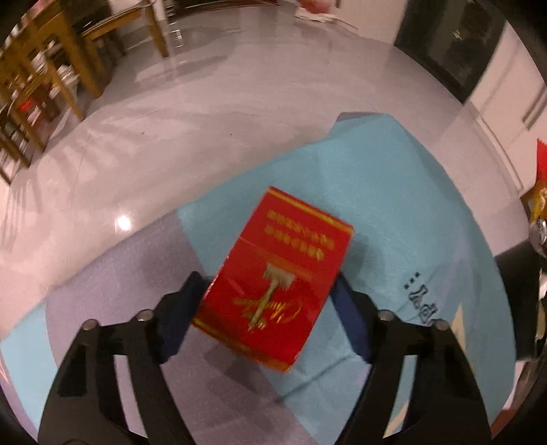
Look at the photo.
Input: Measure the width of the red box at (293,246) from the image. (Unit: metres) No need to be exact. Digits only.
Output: 0.05
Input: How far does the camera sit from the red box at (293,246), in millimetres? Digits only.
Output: 100
